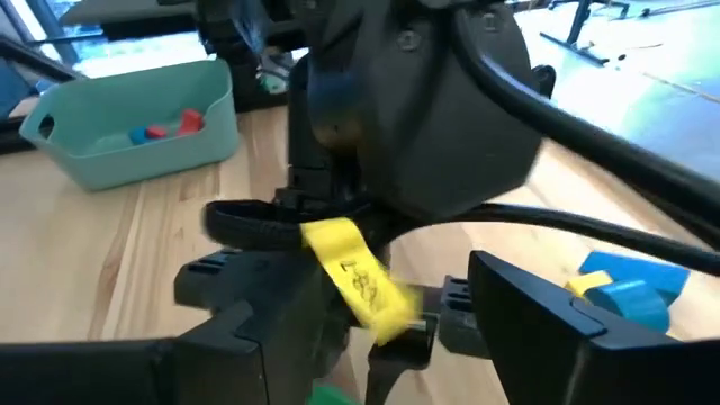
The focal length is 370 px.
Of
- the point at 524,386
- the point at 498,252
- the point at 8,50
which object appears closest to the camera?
the point at 524,386

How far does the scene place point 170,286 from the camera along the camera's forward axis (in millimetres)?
305

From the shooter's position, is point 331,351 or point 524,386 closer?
point 524,386

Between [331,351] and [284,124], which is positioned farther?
[284,124]

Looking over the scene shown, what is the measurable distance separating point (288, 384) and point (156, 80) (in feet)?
1.630

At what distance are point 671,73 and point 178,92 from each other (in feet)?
10.101

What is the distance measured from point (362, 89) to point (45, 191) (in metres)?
0.476

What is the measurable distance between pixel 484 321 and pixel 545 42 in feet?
11.313

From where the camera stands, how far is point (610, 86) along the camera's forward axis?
2337mm

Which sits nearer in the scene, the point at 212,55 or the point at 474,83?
the point at 474,83

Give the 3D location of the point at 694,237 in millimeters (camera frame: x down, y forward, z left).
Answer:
(31, 319, -287)

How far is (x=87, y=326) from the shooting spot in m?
0.280

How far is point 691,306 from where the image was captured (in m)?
0.271

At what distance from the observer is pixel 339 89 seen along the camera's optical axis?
0.363 ft

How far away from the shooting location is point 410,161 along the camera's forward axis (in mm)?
102

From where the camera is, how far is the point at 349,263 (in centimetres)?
11.0

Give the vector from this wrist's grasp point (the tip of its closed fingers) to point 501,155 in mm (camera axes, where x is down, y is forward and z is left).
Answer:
(-33, 1, -30)

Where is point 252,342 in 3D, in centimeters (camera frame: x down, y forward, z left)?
(2.2, 5.8, 1.8)

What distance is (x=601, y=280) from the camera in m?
0.256

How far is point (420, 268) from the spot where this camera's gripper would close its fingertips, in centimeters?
20.6

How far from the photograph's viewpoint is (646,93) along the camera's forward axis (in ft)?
7.337

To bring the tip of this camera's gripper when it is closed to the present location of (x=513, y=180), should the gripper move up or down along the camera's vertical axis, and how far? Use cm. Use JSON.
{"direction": "up", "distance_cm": 2.5}

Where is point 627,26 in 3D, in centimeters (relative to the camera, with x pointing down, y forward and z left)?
(-148.9, 306.0, -218.7)

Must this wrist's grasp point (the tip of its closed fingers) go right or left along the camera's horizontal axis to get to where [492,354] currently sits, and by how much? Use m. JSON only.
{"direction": "right", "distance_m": 0.021}

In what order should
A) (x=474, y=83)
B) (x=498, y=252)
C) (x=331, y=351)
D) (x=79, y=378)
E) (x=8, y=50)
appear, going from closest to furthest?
(x=79, y=378) → (x=474, y=83) → (x=331, y=351) → (x=498, y=252) → (x=8, y=50)

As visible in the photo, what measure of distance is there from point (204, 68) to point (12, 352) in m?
0.503

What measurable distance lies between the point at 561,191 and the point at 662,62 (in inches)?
119.32
